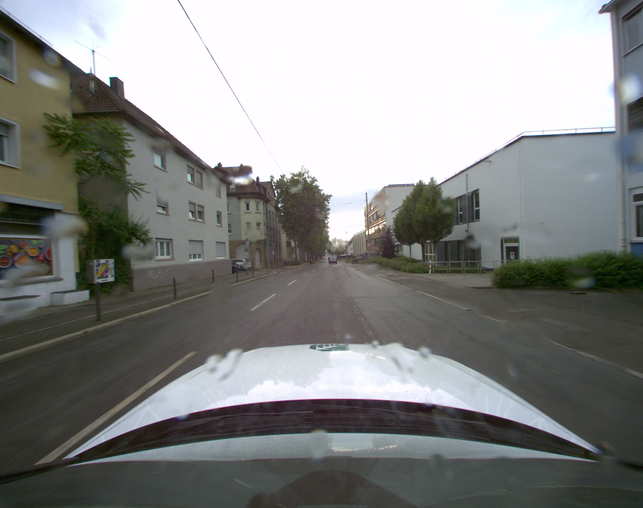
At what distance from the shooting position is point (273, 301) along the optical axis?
809 cm

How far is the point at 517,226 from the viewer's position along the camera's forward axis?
53.2 ft

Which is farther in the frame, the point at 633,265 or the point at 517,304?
the point at 633,265

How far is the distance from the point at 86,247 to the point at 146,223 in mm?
3605

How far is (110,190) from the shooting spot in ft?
37.5

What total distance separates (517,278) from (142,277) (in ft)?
58.4

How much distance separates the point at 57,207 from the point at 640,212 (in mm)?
21834

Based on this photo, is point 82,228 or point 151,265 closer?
point 82,228

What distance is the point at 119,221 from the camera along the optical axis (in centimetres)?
1162

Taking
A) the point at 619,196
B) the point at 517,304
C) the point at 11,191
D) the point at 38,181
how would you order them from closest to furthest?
1. the point at 517,304
2. the point at 11,191
3. the point at 38,181
4. the point at 619,196

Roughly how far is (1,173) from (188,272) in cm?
1070

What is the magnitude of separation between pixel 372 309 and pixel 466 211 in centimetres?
2008

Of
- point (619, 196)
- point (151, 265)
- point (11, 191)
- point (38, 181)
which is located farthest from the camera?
point (151, 265)

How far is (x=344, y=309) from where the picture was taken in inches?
259

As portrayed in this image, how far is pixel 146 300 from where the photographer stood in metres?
9.31

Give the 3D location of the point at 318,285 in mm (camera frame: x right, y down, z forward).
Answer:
(-398, 1641, 12237)

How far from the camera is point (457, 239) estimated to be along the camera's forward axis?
77.7ft

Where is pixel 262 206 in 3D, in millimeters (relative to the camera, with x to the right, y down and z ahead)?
(-9931, -7228, 37858)

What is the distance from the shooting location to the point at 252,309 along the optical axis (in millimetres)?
7063

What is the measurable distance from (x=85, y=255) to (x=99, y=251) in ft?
2.39

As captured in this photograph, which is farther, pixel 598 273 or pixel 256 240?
pixel 256 240

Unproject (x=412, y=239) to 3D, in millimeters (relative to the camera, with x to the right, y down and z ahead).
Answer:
(8087, -1173, 22461)

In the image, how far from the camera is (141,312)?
6875 mm
